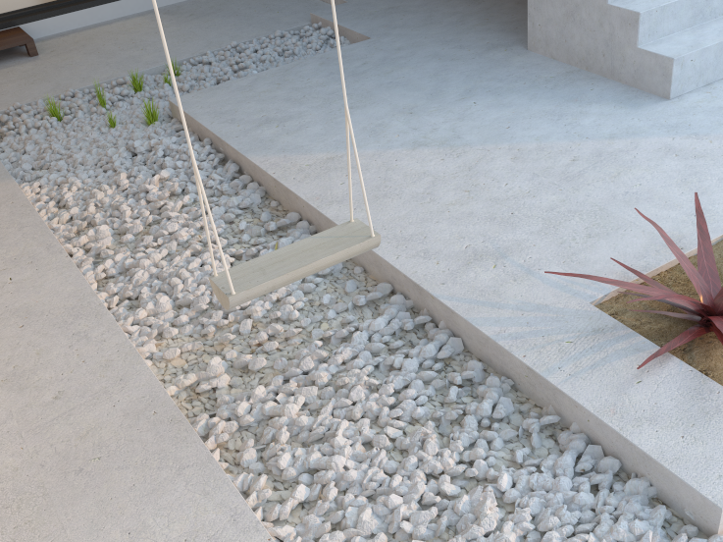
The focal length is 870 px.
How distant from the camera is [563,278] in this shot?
2.69 metres

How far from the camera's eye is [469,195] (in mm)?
3213

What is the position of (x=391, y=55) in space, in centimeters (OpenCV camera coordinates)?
(16, -112, 459)

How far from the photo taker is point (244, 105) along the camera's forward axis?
4.21 metres

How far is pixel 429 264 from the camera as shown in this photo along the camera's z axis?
285 cm

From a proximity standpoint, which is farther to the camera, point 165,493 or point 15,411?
point 15,411

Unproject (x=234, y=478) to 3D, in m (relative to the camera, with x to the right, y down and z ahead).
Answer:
(-0.33, 0.54, 2.23)

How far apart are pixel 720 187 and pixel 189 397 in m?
1.97

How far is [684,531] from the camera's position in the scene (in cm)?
195

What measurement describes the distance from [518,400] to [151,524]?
3.40 ft

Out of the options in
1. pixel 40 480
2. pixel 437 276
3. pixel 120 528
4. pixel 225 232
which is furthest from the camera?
pixel 225 232

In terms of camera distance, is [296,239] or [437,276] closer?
[437,276]

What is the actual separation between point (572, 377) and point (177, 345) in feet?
4.19

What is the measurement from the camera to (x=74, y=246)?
11.3ft

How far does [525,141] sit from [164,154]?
5.38 feet

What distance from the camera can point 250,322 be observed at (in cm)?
284

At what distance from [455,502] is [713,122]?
2208 millimetres

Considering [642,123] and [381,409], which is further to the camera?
[642,123]

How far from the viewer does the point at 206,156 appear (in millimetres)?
3924

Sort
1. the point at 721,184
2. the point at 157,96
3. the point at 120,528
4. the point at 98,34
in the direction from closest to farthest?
the point at 120,528 < the point at 721,184 < the point at 157,96 < the point at 98,34

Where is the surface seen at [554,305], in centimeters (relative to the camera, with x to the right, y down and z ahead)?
(58, 10, 258)

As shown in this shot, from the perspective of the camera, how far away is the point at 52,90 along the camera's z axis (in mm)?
4857

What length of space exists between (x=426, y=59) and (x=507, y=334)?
2.36 metres
